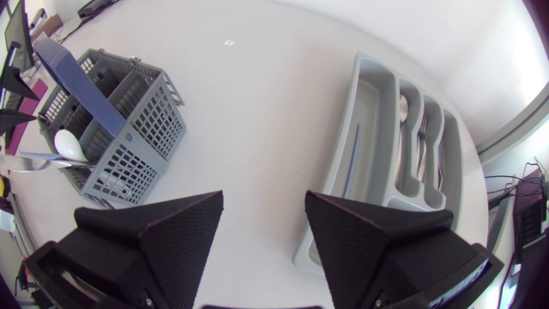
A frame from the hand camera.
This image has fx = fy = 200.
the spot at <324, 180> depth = 0.22 m
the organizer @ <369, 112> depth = 0.31 m
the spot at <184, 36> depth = 0.38 m
